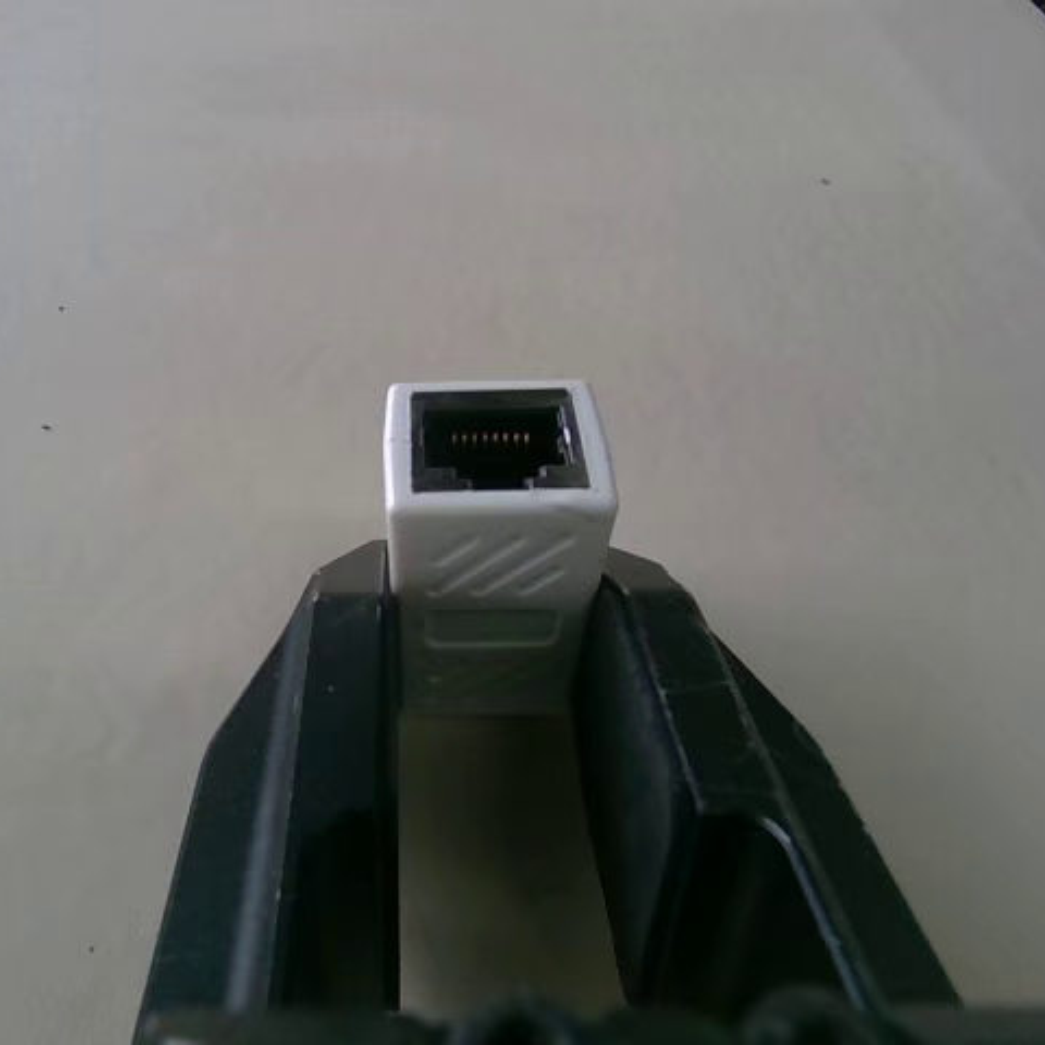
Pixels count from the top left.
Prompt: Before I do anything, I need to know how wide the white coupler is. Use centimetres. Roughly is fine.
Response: 2

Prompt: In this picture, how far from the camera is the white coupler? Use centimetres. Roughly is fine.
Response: 8

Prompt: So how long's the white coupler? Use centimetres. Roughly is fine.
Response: 3

